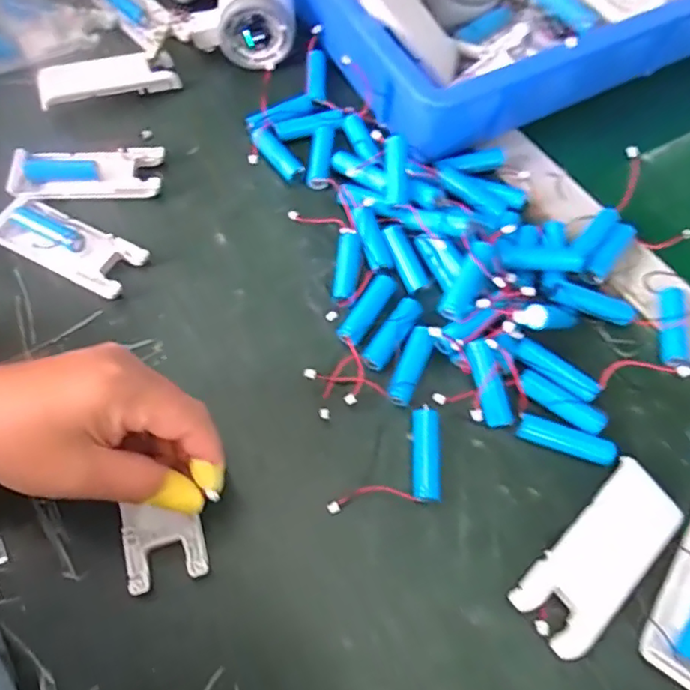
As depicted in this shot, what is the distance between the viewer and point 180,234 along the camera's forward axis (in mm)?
389

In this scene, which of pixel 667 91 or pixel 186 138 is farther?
pixel 667 91

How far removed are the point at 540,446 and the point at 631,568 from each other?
2.90 inches

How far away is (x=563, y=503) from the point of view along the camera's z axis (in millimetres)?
329

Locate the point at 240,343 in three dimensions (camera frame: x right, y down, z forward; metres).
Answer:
(-0.066, -0.001, 0.357)

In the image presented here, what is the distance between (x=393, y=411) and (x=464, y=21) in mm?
314

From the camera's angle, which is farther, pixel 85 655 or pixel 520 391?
pixel 520 391

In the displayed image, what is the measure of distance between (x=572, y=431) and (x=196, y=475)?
0.691ft

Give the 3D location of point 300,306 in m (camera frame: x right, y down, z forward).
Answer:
(-0.029, -0.025, 0.368)

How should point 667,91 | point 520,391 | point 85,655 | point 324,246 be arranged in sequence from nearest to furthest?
point 85,655, point 520,391, point 324,246, point 667,91

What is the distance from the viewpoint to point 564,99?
1.410 ft

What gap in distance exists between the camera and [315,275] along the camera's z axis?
0.382 m

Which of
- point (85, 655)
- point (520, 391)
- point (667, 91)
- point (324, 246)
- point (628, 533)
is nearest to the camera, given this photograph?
point (85, 655)

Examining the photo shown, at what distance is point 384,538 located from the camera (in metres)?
0.314

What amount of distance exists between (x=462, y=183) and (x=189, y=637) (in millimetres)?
321

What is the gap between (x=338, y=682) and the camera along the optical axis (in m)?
0.283

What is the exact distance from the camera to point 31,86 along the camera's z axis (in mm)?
434

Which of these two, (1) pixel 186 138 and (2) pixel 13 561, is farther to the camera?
(1) pixel 186 138

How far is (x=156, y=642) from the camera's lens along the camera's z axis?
28.4 centimetres

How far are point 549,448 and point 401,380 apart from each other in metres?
0.092

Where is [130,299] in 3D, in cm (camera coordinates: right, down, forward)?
(-13.9, -3.0, 36.4)

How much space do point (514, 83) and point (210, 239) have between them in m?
0.220

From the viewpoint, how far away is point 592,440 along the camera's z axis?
33.6 cm
